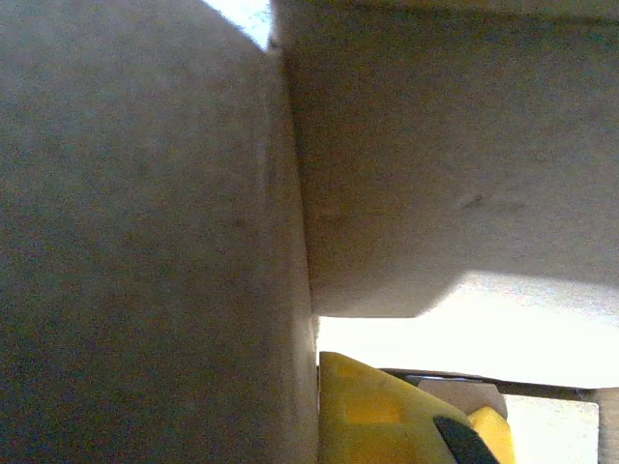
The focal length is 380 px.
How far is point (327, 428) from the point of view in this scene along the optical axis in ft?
0.199

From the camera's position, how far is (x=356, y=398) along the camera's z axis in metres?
0.071

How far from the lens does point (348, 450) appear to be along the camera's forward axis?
56 mm

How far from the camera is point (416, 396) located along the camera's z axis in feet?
0.229

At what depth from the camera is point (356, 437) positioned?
0.059 m

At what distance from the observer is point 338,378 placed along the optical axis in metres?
0.078

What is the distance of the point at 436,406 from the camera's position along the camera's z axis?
0.066 meters

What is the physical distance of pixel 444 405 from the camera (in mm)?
67

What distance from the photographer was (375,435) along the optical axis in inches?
2.33
